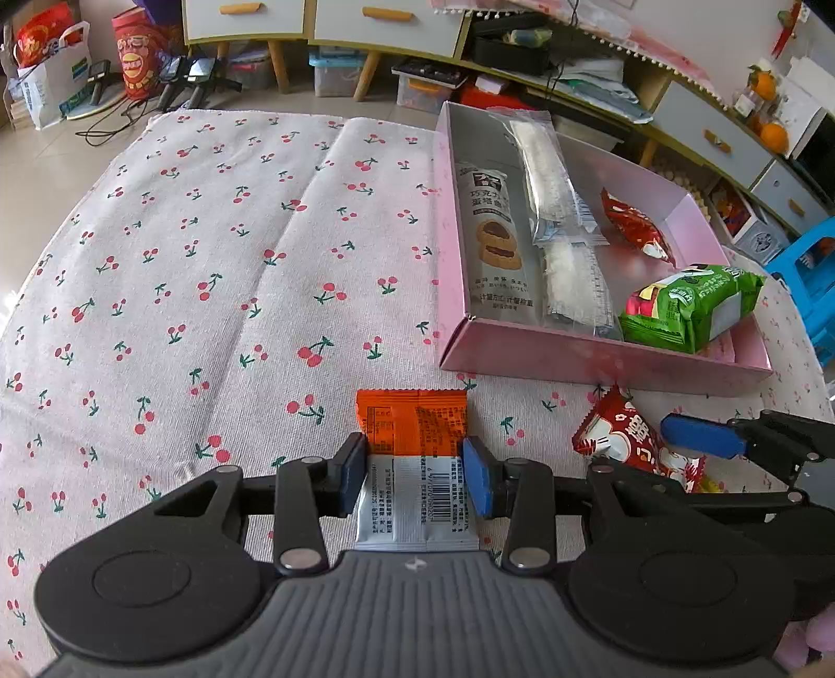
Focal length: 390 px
Query: Let me know the depth of the orange lotus-root packet at <401, 422>. Report lengths in inches.
Result: 6.2 inches
Query: Estimate how far from the lens the pink cardboard box is. Report lengths in inches.
Result: 6.4 inches
Query: Give me the longest visible dimension of the orange lotus-root packet at <401, 422>. Report lengths in inches.
Result: 1.8 inches
Query: What's the 3D distance the orange lotus-root packet at <401, 422> to the pink cardboard box at <474, 344>? Report lengths in inches.
Result: 1.7 inches
